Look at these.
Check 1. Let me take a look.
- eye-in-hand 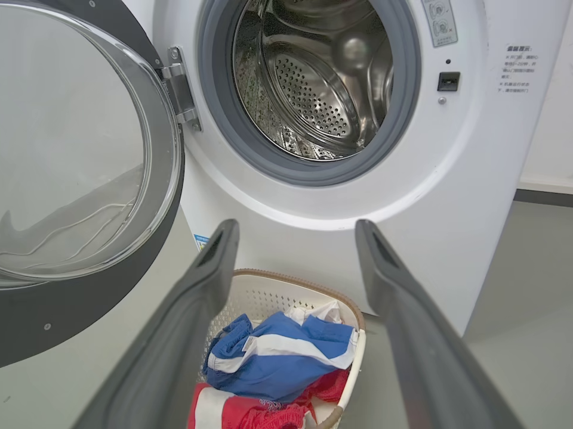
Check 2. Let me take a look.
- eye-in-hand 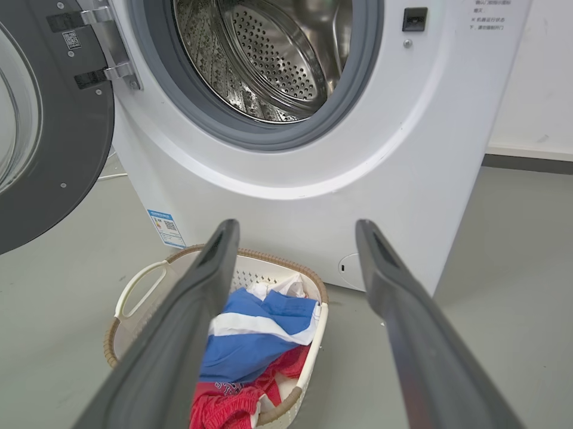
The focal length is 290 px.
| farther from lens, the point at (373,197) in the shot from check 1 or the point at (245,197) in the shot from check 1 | the point at (245,197) in the shot from check 1 |
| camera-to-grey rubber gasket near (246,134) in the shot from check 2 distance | 45.9 cm |
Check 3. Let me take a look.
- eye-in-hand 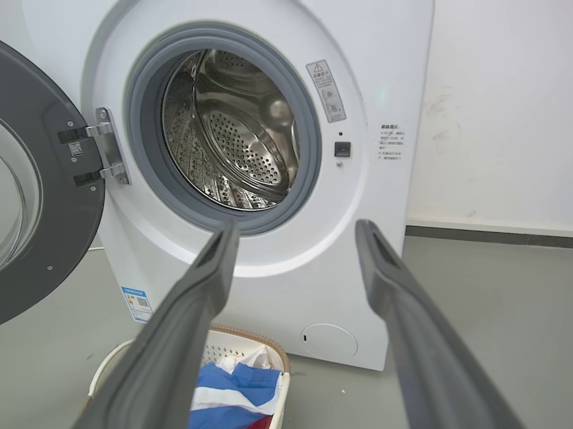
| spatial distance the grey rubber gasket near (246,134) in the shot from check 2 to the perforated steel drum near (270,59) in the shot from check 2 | 38.6 cm |
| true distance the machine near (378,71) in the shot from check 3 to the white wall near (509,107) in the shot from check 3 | 72.3 cm |
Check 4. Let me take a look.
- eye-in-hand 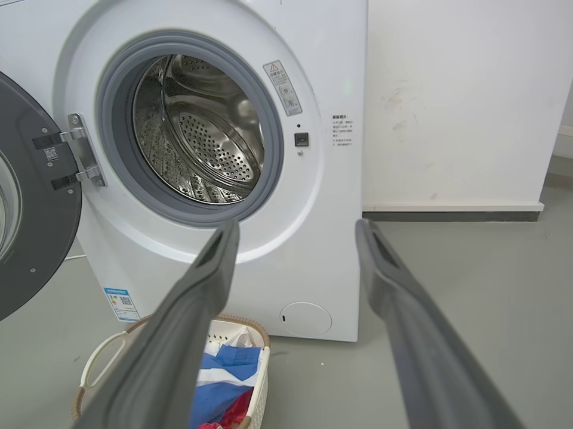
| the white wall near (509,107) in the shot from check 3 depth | 81.6 cm |
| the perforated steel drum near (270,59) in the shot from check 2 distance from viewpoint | 73.8 cm |
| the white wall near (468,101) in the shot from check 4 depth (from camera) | 90.6 cm |
